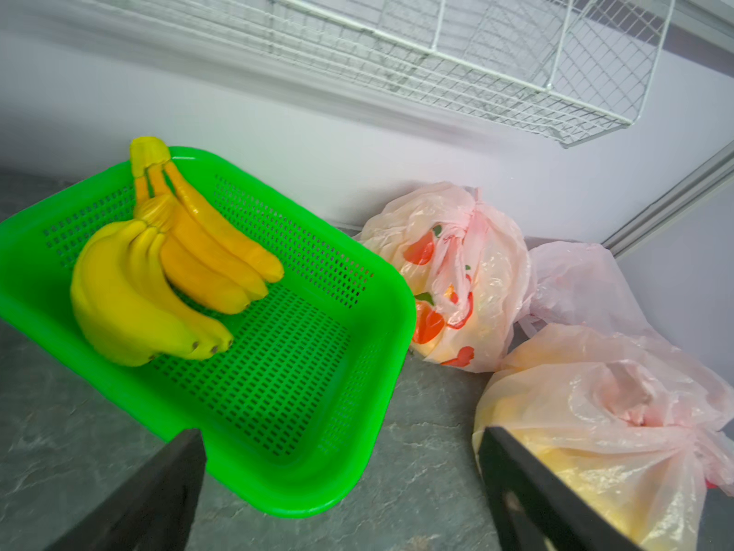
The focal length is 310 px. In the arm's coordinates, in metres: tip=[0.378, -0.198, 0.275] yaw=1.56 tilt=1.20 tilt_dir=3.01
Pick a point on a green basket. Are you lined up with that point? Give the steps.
Green basket: pixel (319, 487)
Spot straight below the gripper: (265, 509)
Gap right in the picture ≈ 0.039 m
Gap up in the picture ≈ 0.013 m
Picture right, in the arm's axes = (cos(yaw), sin(yaw)) = (cos(1.56), sin(1.56)) = (0.011, 1.000)
Picture up, in the arm's axes = (-sin(yaw), cos(yaw)) = (-1.000, 0.011)
Move = gap right × picture right + gap up × picture up = 0.039 × (0.011, 1.000) + 0.013 × (-1.000, 0.011) = (-0.013, 0.039) m
Target = tip + move = (0.378, -0.198) + (-0.013, 0.039) = (0.365, -0.159) m
Distance to move = √((-0.013)² + 0.039²) = 0.041 m
Lined up (within 0.02 m)? 0.041 ≥ 0.02, so no
